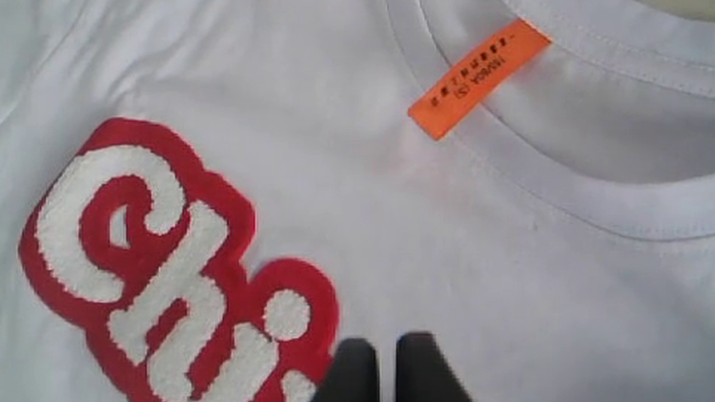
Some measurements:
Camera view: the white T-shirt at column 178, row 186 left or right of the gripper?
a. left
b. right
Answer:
a
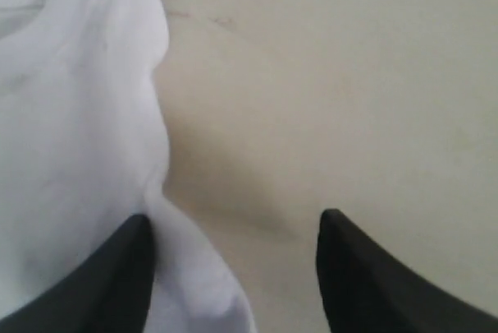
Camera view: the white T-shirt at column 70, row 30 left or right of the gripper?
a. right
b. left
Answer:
b
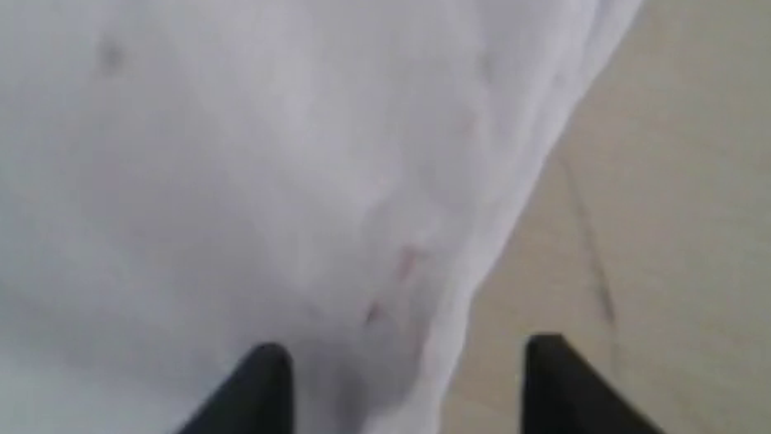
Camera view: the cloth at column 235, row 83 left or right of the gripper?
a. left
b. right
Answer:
a
